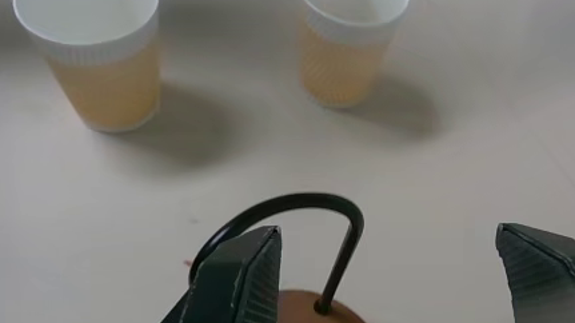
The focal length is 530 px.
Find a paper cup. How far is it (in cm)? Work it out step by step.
Pixel: (87, 7)
Endpoints: (52, 69), (157, 2)
Span in the image = √((157 - 52)² + (69 - 2)²) = 125 px
Physical span ≈ 6.7 cm
Depth = focal length × physical span / span in the image = 530 × 6.7 / 125 = 28.4 cm
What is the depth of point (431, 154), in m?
0.37
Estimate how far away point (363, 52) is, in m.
0.33
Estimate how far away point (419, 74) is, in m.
0.41
